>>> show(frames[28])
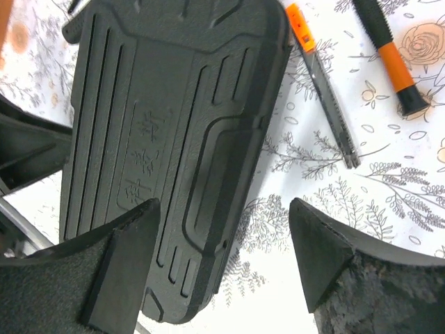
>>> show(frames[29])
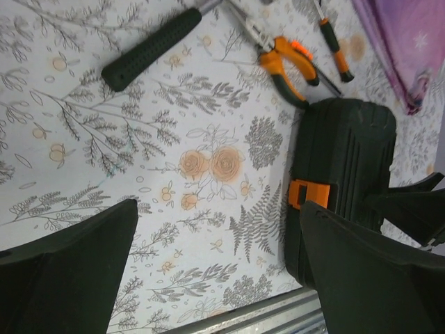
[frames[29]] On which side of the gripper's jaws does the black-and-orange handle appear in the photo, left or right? right
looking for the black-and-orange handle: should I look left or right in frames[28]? right
